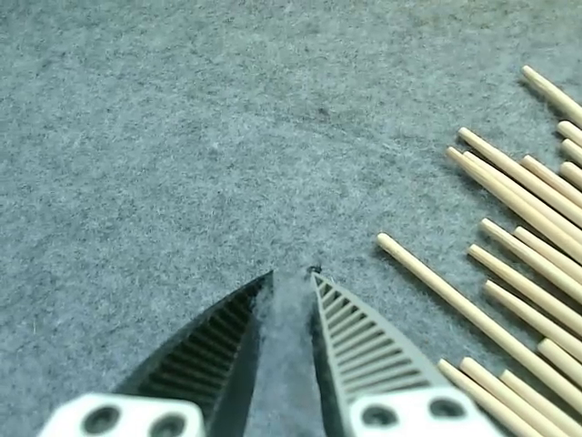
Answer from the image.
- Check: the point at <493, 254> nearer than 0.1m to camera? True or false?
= False.
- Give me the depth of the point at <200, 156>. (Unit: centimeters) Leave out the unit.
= 22.4
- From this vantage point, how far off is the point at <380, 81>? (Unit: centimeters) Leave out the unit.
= 22.2
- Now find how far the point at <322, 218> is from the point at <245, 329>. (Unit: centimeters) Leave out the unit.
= 9.0
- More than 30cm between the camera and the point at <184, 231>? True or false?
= False.
